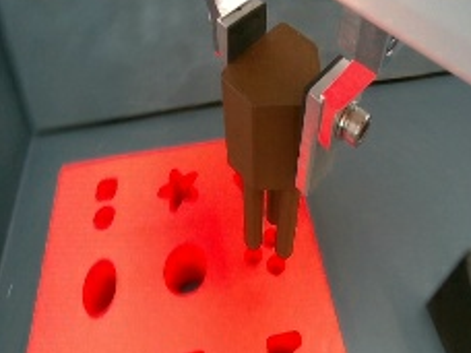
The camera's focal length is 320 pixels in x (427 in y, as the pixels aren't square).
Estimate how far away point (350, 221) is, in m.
0.353
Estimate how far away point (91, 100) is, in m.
0.406
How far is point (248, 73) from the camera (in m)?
0.131
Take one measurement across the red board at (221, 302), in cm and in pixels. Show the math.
Physical size ~ 23.2 cm
Opposite edges: (36, 302), (331, 302)
Size in pixels = 331 - 36 = 295 px
